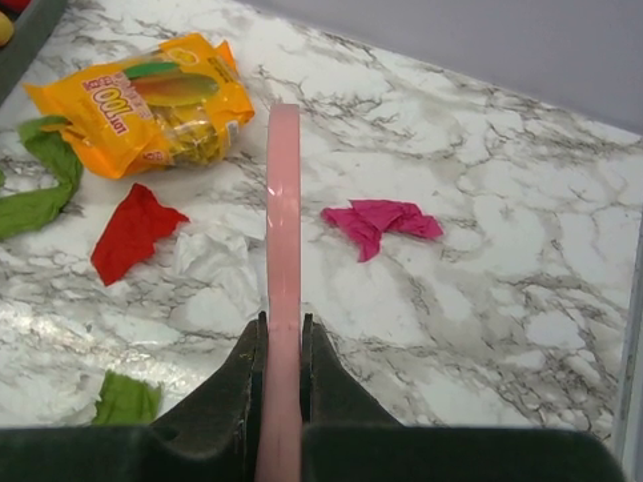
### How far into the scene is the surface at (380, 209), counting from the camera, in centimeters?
About 53.2 cm.

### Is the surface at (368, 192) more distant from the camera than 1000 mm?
no

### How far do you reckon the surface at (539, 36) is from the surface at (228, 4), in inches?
About 14.4 in apart.

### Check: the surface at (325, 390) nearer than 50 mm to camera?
no

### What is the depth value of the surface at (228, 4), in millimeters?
Close to 656 mm.

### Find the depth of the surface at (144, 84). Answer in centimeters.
50.9 cm or so.

